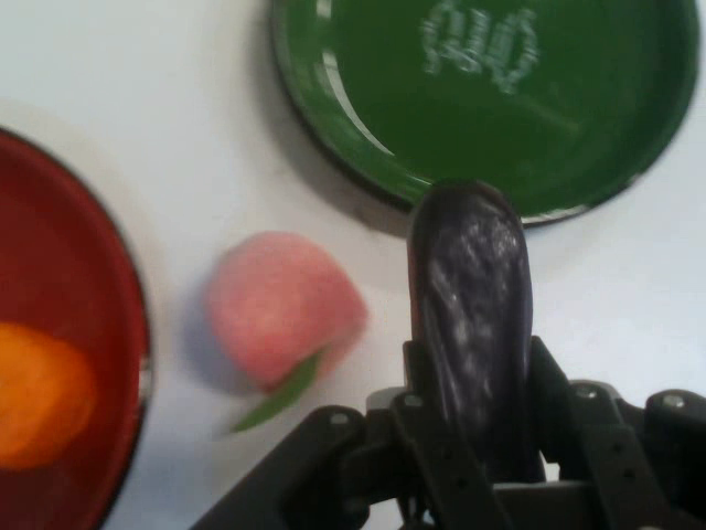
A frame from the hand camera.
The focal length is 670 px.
measured depth of the point at 595,41: 0.357 metres
deeper of the eggplant at pixel 473,310 and the point at 53,487: The point at 53,487
the green plate at pixel 484,98 camera range: 0.346 metres
depth to the red plate at pixel 55,243: 0.321 metres
lens-to-point at 472,126 distance: 0.343 metres
the point at 378,171 z-depth: 0.321 metres
the point at 349,370 distance from lens: 0.322 metres
the point at 360,29 camera range: 0.348 metres
